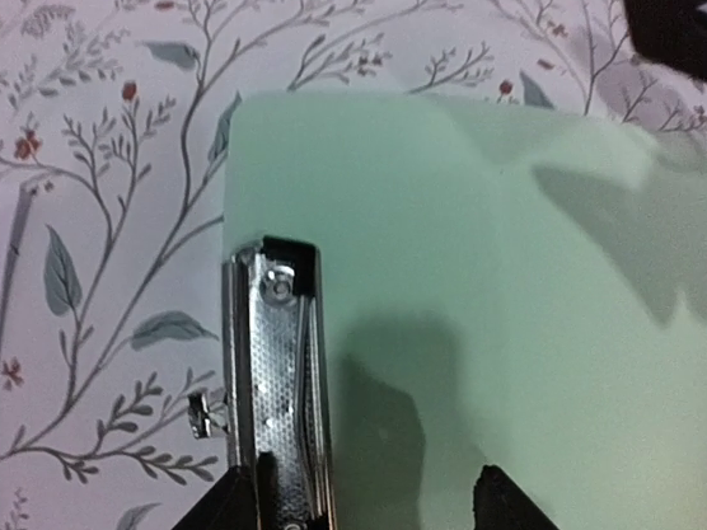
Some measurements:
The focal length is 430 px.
What movement along the gripper's own three axes takes its tips to the metal clip located at (275, 407)? Answer: 0.025 meters left, 0.005 meters up, 0.024 meters forward.
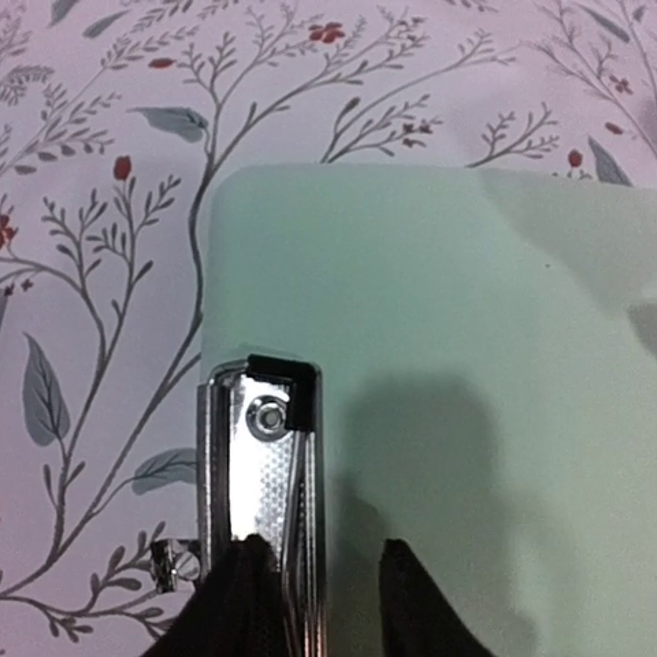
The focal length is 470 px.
What movement along the gripper's own three axes takes its tips to the metal clip located at (260, 478)? Answer: 0.012 meters left, 0.018 meters up, 0.009 meters forward.
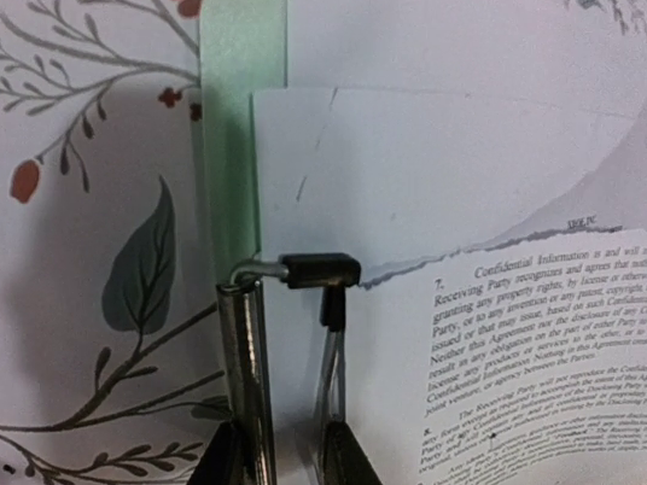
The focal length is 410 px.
What movement along the gripper's own three axes takes its tips to the pale green folder located at (244, 5)? Answer: 0.008 meters left, 0.096 meters up, 0.024 meters forward.
